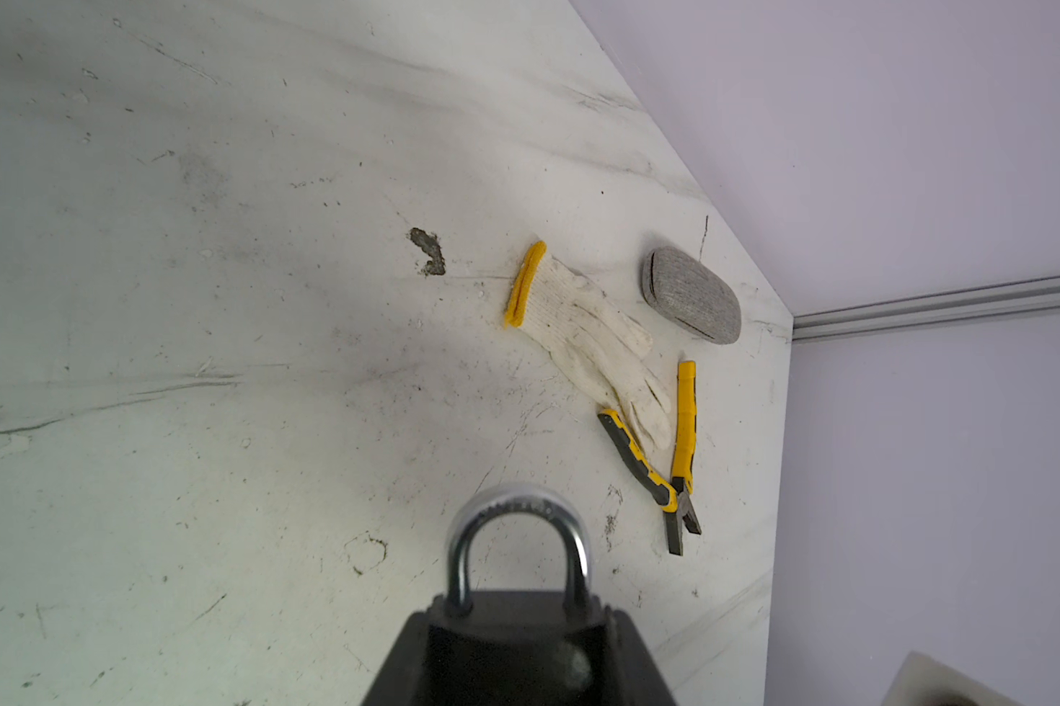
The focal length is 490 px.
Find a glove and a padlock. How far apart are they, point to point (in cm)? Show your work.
Glove: pixel (598, 344), depth ≈ 38.5 cm
Padlock: pixel (515, 648), depth ≈ 8.3 cm
Difference in the image plane ≈ 8.7 cm
Depth difference = 38.5 − 8.3 = 30.2 cm
Total distance = √(difference in the image plane² + depth difference²) = √(8.7² + 30.2²) = 31.4 cm
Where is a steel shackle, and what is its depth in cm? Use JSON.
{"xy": [549, 503], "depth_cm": 8.6}
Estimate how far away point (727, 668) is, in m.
0.521
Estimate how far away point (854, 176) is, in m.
0.528
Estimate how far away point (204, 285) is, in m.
0.223
